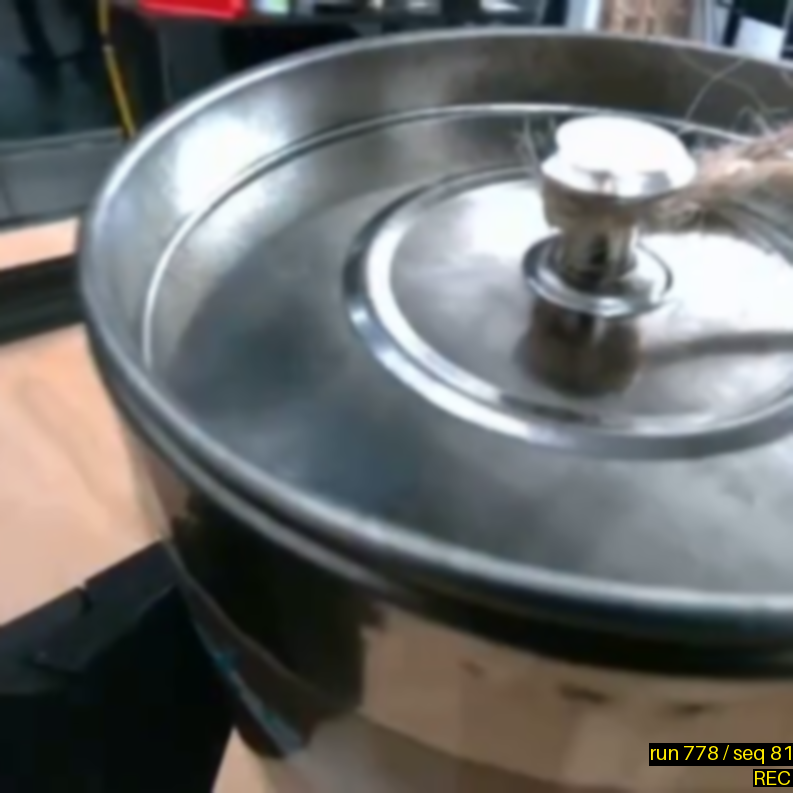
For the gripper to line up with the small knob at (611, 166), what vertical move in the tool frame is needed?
52 mm up in the tool frame.
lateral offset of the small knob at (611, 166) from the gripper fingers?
From here, 6 mm right.
